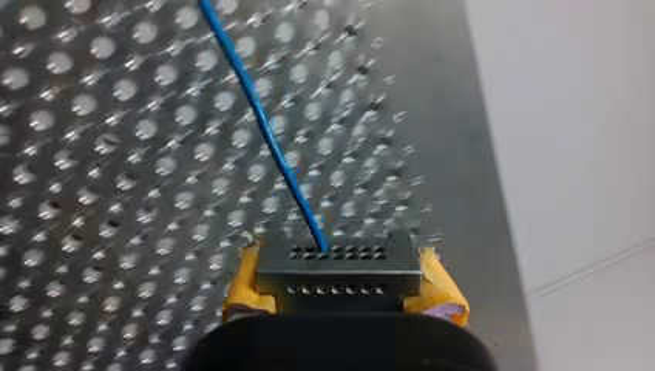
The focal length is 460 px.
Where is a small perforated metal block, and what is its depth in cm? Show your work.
Position in the image: (356, 279)
Edge pixels: (257, 272), (419, 270)
Apparent span = sqrt((419 - 257)^2 + (272 - 270)^2) = 162 px
Actual span ≈ 4.0 cm
Distance from the camera = focal length * actual span / apparent span = 460 * 4.0 / 162 = 11.4 cm
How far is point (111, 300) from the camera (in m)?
0.25
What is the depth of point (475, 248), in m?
0.29
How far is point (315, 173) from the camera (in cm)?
25.1
